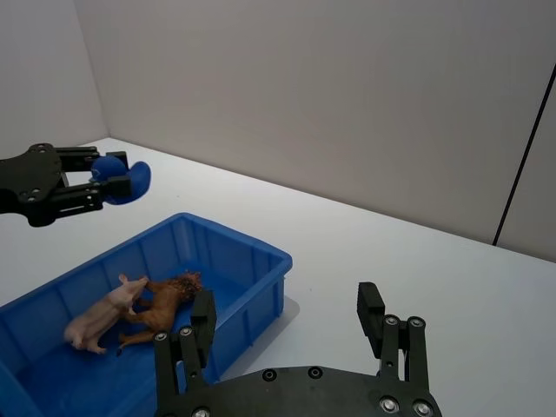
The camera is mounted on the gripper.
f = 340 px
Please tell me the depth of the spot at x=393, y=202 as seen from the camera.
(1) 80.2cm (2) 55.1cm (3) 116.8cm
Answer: 2
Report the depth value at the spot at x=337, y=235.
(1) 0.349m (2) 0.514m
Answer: 2
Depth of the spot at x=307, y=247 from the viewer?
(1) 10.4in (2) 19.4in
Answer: 2
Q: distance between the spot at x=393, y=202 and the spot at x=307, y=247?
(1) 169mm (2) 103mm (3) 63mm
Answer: 1
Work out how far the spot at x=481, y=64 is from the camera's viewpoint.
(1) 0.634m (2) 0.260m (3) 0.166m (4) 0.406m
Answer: 4
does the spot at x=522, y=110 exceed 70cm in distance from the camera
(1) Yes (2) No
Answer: 2
